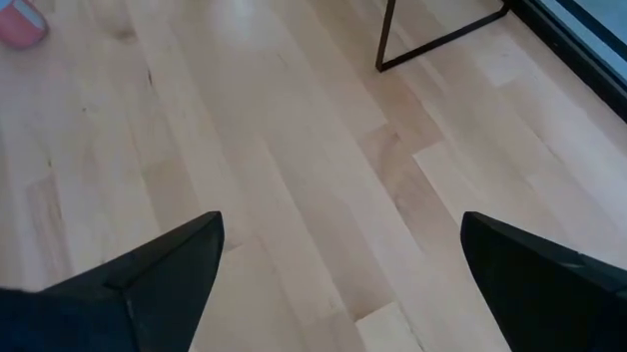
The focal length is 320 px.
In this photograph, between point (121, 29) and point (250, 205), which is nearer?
point (250, 205)

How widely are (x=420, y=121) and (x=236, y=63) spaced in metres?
0.25

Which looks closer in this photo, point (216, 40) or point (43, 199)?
point (43, 199)

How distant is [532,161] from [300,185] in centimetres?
26.0

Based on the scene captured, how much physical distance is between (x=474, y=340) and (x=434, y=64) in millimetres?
316

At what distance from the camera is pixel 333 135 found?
14.93 inches

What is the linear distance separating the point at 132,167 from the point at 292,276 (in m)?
0.23

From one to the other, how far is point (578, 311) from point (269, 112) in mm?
362

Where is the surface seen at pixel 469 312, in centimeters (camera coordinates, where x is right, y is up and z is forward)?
(14.8, -12.9, 30.3)

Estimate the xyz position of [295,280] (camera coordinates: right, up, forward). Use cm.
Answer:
(-1.8, -10.4, 32.1)

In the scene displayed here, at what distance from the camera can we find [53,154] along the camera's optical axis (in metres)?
0.39

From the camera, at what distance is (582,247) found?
1.051ft

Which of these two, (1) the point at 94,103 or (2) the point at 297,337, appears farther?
(1) the point at 94,103

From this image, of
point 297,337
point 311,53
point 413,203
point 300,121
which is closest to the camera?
point 297,337

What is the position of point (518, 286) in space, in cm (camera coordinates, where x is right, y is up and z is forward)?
(5.3, -2.9, 8.3)

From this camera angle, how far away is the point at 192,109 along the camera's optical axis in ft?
1.32

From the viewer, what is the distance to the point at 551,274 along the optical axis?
0.07m

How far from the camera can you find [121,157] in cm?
38.1

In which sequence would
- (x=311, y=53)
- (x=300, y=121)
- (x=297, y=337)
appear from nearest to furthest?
1. (x=297, y=337)
2. (x=300, y=121)
3. (x=311, y=53)

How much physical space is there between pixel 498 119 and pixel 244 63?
0.32 m

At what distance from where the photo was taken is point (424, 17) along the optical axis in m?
0.44

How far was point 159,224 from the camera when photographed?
1.142ft

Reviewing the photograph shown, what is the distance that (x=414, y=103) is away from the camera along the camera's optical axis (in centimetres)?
39.1
